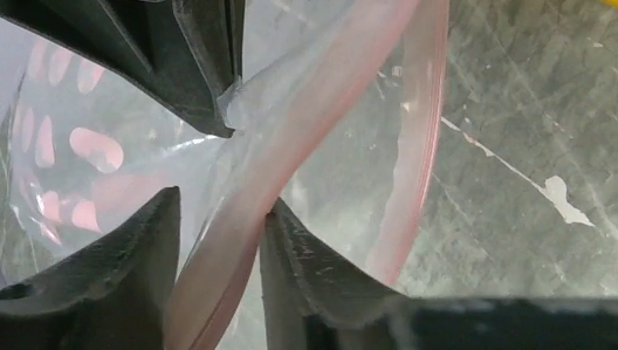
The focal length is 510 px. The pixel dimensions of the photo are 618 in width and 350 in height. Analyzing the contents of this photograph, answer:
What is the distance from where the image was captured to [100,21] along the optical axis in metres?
0.136

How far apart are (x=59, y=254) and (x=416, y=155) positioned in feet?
1.454

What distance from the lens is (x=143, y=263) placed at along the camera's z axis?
90 mm

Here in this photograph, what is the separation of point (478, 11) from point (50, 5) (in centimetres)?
28.4

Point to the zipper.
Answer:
(343, 42)

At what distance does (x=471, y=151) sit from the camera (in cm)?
34.3

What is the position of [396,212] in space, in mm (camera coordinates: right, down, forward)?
(59, 25, 366)

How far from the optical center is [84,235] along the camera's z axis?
54.6 cm

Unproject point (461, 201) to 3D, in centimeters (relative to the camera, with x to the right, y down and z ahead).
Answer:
(9.7, 1.7, 34.5)

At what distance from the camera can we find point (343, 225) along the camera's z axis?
388 mm

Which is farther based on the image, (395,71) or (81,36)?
(395,71)

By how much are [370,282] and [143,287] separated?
39mm

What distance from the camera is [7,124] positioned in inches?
25.83

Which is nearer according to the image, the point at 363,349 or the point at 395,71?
the point at 363,349

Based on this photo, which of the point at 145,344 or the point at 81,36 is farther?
the point at 81,36

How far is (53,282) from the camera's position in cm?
7.6

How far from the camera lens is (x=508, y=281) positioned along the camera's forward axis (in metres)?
0.331

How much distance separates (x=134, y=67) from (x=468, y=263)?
10.32 inches
